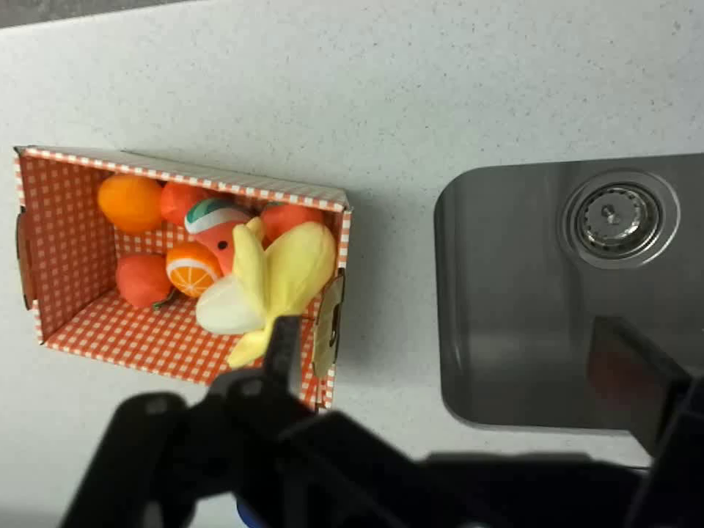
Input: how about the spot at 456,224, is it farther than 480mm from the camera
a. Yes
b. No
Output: a. Yes
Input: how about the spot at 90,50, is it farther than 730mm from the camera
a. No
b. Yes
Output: a. No
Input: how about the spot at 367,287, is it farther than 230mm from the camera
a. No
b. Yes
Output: b. Yes
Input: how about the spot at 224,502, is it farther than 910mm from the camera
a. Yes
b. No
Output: b. No
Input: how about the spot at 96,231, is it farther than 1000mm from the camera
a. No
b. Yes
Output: a. No
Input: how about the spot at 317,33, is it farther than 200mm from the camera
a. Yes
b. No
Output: a. Yes
